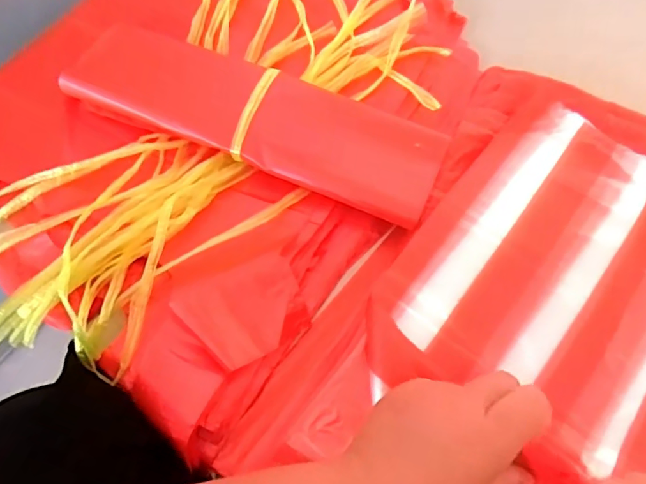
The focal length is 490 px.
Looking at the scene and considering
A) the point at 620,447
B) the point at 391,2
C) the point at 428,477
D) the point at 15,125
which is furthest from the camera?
the point at 391,2

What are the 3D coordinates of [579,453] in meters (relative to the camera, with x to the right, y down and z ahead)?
(0.176, 0.145, 0.336)

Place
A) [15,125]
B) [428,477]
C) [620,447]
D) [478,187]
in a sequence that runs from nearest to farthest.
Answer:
[428,477], [620,447], [478,187], [15,125]

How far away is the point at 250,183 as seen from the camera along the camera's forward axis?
0.477m

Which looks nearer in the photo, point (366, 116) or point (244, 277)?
point (244, 277)

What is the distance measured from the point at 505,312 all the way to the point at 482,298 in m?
0.019

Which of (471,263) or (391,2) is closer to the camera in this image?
(471,263)

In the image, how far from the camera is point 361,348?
1.198 ft

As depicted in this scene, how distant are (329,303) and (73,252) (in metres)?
0.208

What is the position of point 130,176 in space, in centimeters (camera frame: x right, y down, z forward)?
(-17.3, -5.9, 44.2)

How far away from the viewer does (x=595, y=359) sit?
355 millimetres

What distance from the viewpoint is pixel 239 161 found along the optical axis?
0.445 meters

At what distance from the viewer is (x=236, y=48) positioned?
513 mm

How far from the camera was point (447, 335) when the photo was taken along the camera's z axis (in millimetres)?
365

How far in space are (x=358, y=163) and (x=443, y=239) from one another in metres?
0.113

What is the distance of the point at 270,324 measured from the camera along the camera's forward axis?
395mm

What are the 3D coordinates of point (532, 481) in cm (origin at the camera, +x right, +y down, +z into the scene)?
(13.4, 15.3, 31.4)

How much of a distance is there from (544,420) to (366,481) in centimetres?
10.9

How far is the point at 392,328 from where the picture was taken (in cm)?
36.3

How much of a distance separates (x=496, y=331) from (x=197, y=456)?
23.8 centimetres

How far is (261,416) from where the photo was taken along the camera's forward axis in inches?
15.06

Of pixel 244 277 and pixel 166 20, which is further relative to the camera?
pixel 166 20

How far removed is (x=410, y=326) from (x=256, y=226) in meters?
0.153
